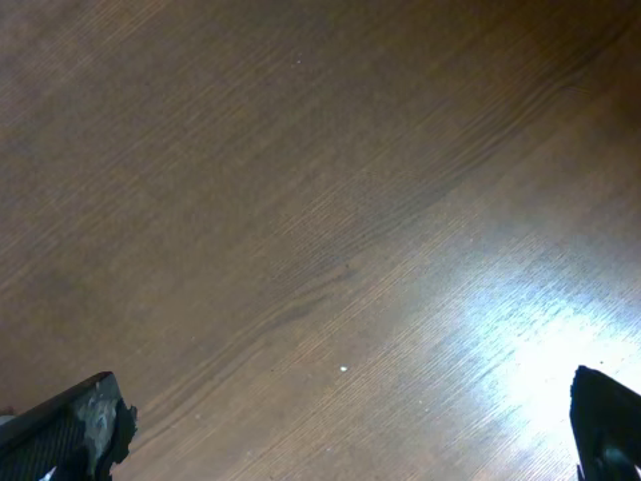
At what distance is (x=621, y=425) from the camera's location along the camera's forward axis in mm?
72

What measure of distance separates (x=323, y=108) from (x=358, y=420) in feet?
0.906

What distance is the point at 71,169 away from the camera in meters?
0.360

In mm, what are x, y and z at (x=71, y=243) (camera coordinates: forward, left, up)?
(362, 206, -3)

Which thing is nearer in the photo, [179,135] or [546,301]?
[179,135]

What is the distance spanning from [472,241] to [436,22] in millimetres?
198

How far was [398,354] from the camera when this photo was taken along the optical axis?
387 millimetres

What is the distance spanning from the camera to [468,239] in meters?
0.389

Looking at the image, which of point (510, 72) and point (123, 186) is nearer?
point (123, 186)

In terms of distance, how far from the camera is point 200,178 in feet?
1.209

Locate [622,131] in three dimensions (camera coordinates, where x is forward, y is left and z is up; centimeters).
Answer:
(39.7, -28.5, 10.2)

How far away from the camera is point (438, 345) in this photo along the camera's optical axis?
1.277 feet

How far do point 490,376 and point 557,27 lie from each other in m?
0.327

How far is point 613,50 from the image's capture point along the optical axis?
0.394m

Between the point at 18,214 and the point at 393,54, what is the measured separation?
1.128ft

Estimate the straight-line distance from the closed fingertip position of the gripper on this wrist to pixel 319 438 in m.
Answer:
0.321

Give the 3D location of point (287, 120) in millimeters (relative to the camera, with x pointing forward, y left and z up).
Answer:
(373, 28, 103)

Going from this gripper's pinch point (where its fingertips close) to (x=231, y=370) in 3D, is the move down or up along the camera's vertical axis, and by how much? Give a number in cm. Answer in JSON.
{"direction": "down", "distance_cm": 7.8}

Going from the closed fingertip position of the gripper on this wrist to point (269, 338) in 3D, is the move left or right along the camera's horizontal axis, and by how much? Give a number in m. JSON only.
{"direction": "left", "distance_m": 0.046}

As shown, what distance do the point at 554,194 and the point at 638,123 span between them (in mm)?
108

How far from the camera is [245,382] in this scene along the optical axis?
37.6cm

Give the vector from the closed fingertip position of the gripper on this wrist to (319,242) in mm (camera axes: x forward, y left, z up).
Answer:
(283, 2, 33)

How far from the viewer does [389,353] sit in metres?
0.386

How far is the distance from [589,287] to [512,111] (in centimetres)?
18.0

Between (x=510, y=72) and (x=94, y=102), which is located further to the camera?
(x=510, y=72)
